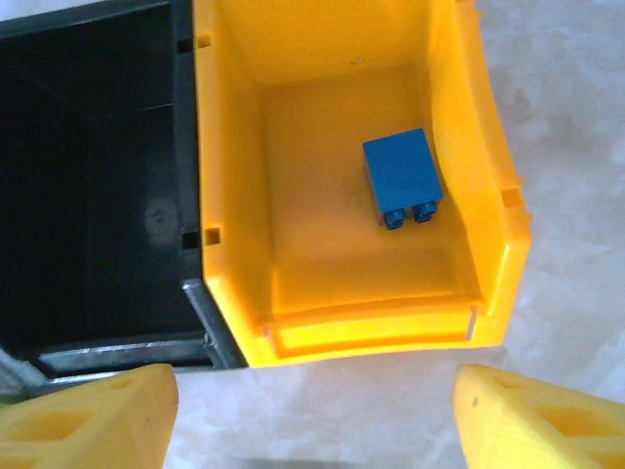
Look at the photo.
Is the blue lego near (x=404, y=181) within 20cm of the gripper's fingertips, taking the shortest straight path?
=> yes
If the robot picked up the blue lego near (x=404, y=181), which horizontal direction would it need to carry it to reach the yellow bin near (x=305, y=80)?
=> left
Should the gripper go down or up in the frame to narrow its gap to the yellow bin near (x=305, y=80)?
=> up
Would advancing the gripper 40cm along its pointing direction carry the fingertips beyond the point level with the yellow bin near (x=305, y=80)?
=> yes
